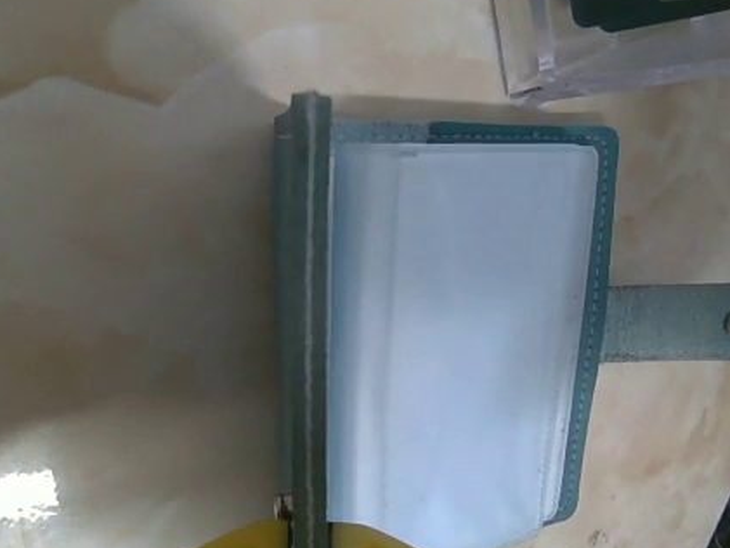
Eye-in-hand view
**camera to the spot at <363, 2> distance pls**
5.1 inches

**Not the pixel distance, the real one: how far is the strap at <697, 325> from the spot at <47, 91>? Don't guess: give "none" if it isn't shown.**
6.8 inches

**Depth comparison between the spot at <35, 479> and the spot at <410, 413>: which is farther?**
the spot at <410, 413>

